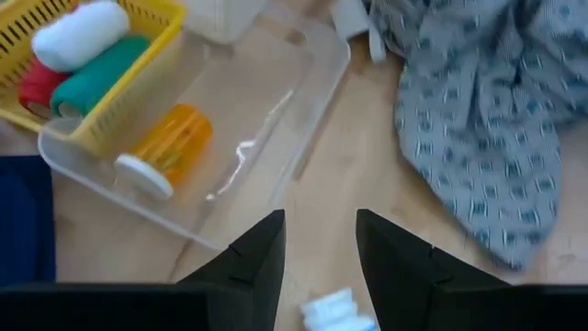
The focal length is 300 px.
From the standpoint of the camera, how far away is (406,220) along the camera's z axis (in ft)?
0.904

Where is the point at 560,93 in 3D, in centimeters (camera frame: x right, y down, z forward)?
(27.6, -7.8, 30.8)

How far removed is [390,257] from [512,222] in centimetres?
26.6

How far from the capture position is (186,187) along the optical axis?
0.250 metres

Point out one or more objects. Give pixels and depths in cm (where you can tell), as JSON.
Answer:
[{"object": "red tube", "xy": [37, 85], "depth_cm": 21.7}, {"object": "orange bottle", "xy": [166, 148], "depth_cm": 22.9}, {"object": "clear tray", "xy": [267, 120]}, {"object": "green tube", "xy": [96, 72], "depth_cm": 22.2}, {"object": "white tube", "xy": [81, 32], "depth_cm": 21.8}]

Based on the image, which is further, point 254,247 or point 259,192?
point 259,192

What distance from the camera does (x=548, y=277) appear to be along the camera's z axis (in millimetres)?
277

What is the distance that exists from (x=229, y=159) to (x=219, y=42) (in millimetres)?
134

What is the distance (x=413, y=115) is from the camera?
31.5 centimetres

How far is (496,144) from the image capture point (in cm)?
31.2

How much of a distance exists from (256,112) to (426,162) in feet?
0.565

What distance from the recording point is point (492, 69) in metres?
0.331

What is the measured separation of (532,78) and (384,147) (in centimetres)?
18.5

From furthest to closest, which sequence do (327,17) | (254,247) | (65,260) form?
(327,17) > (65,260) > (254,247)

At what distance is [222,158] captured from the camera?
26.7 centimetres

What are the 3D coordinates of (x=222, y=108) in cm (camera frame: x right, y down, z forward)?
(-7.2, -5.9, 28.9)

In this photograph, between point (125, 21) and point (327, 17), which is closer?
point (125, 21)

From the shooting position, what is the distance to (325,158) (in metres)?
0.287
